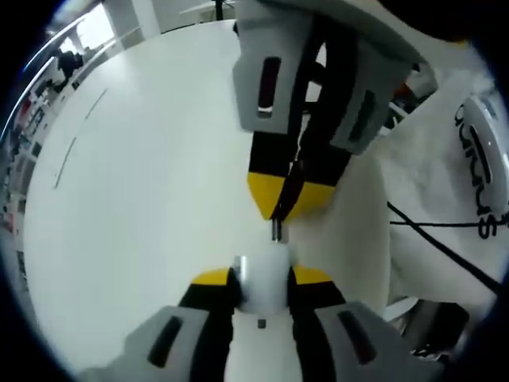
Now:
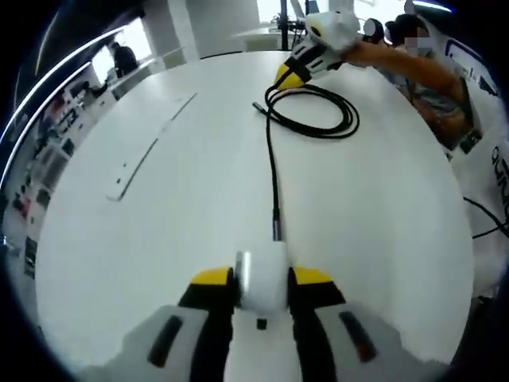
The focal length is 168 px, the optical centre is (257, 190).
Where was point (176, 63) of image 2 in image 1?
[135, 42]
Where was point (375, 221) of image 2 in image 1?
[153, 179]
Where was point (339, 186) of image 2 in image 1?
[138, 151]
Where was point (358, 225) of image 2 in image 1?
[137, 183]
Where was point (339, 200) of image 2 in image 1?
[133, 162]
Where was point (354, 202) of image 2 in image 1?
[142, 163]
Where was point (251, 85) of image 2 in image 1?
[140, 71]
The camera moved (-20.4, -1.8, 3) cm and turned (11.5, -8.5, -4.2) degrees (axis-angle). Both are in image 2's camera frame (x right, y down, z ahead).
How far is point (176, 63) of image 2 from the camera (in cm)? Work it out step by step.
In image 1: (135, 42)
Lens distortion: too large to triangulate
Depth by eye ≈ 269.9 cm
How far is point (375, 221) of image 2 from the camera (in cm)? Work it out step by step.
In image 1: (153, 179)
Lens distortion: too large to triangulate
Depth by eye ≈ 13.6 cm
